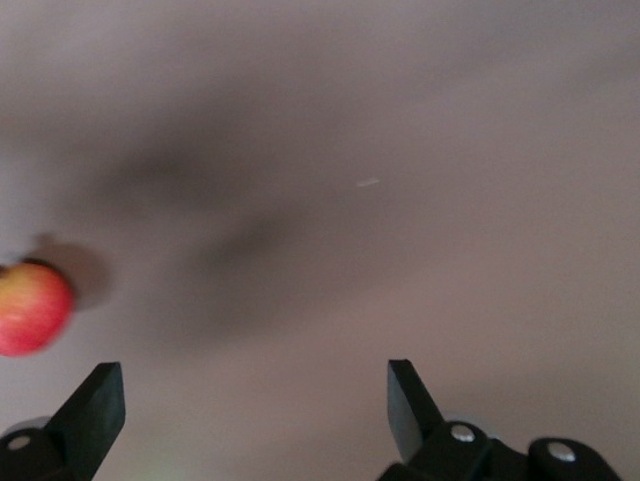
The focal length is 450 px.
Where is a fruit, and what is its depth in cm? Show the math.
Pixel: (19, 312)
Endpoints: (0, 354), (39, 263)
Span in the image = sqrt((39 - 0)^2 + (354 - 263)^2) = 99 px
Actual span: about 7.8 cm
Distance = focal length * actual span / span in the image = 450 * 7.8 / 99 = 35.5 cm
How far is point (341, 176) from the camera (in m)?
0.34
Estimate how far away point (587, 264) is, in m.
0.36
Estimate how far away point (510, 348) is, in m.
0.41
